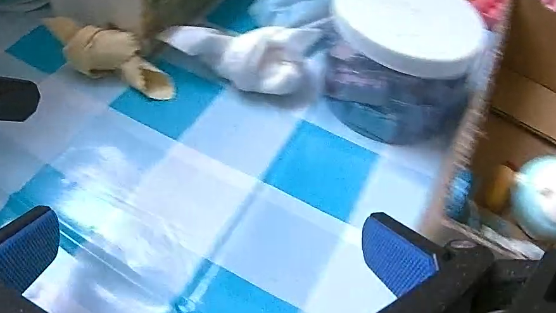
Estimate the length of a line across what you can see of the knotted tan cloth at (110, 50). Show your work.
True size ≈ 3.1 cm
Edges: (103, 72), (118, 30)
Size in pixels = √((118 − 103)² + (72 − 30)²) = 45 px
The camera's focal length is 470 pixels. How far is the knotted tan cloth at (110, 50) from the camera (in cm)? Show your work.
Depth = focal length × true size ÷ size in pixels = 470 × 3.1 ÷ 45 = 32.4 cm
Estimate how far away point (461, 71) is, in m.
0.24
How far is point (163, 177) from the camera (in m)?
0.27
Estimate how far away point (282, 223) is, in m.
0.25
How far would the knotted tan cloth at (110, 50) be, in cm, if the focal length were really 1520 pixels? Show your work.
Depth = focal length × true size ÷ size in pixels = 1520 × 3.1 ÷ 45 = 104.7 cm
